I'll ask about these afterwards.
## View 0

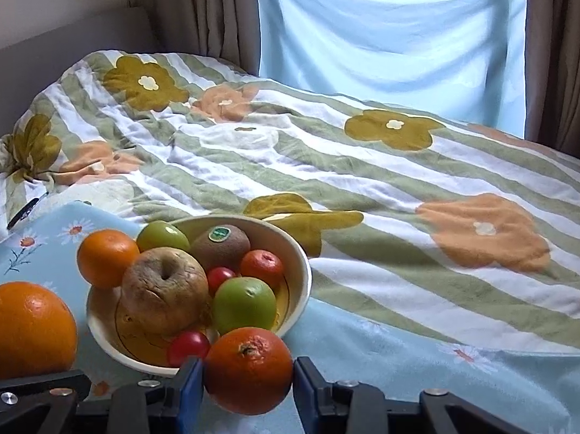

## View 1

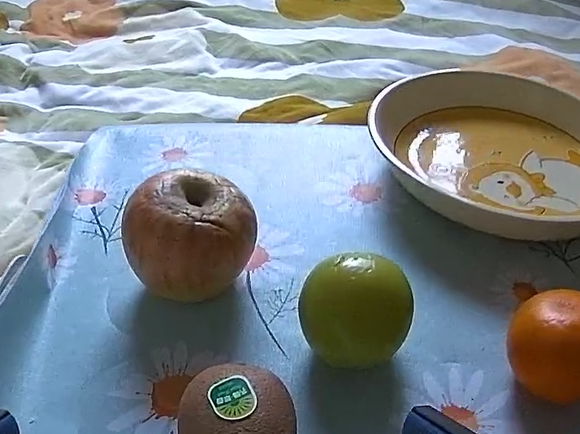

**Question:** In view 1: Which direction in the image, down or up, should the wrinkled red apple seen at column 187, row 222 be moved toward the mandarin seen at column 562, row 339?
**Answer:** Down

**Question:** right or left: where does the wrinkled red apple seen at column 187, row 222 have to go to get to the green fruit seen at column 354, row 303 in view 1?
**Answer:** Right

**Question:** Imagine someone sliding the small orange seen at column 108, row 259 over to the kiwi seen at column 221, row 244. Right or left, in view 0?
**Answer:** Right

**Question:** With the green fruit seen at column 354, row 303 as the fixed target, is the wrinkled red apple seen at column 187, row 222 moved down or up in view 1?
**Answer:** Down

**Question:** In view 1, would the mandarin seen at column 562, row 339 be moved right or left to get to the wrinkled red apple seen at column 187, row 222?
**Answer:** Left

